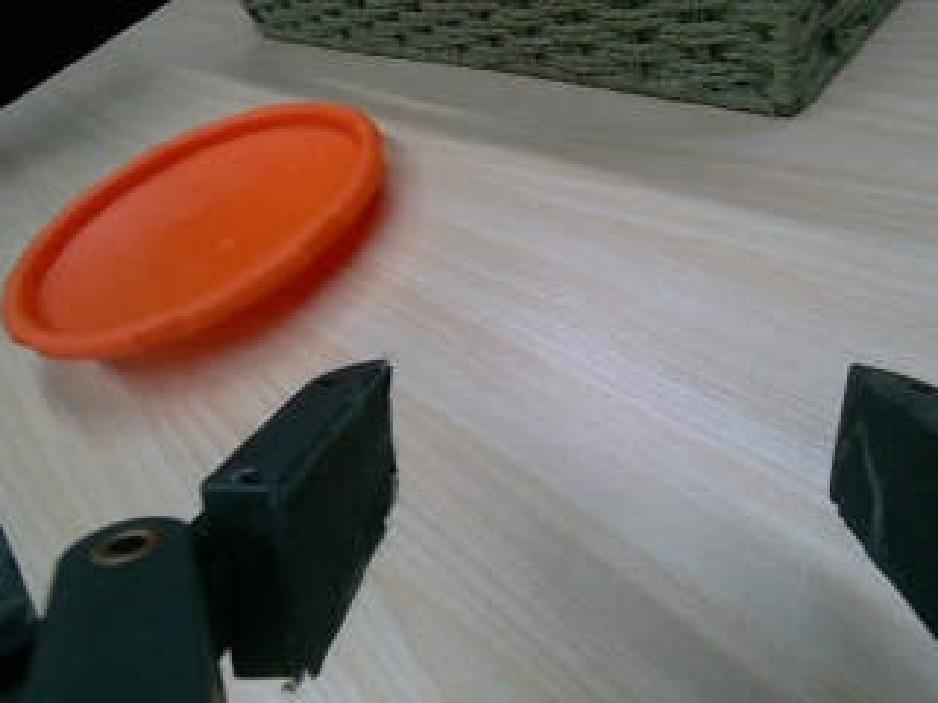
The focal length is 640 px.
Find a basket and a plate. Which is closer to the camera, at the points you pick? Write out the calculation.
Basket: at (590, 36), depth ≈ 23.2 cm
Plate: at (200, 227), depth ≈ 26.7 cm
Depths: 23.2 < 26.7
Answer: basket
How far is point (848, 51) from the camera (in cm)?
20.9
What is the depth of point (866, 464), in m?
0.088
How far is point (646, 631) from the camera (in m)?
0.122
